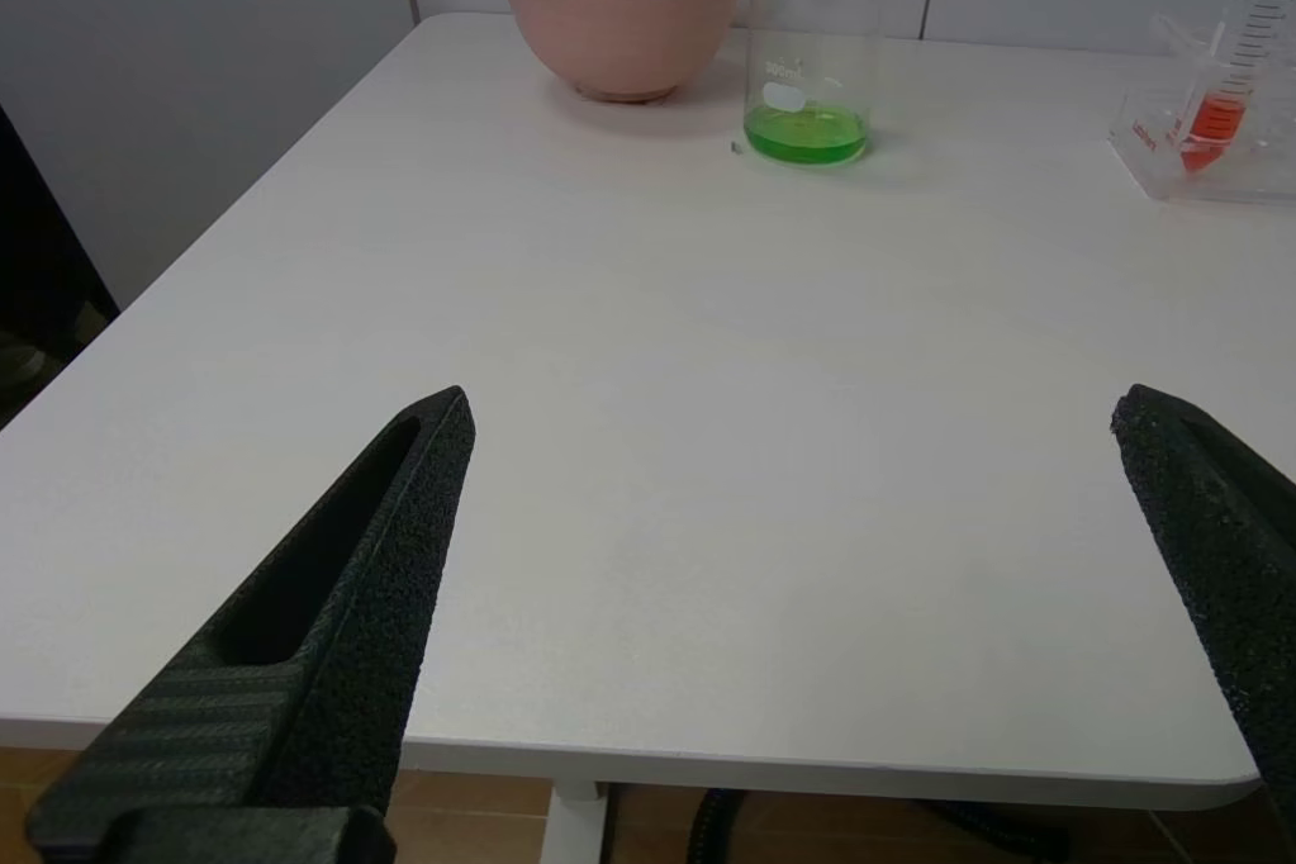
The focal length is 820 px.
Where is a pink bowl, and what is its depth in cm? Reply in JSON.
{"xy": [623, 38], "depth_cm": 47.3}
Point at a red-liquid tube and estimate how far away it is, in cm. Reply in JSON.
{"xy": [1225, 80], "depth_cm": 43.2}
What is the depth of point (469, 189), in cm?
43.2
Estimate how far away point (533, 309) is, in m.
0.359
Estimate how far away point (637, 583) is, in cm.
25.9
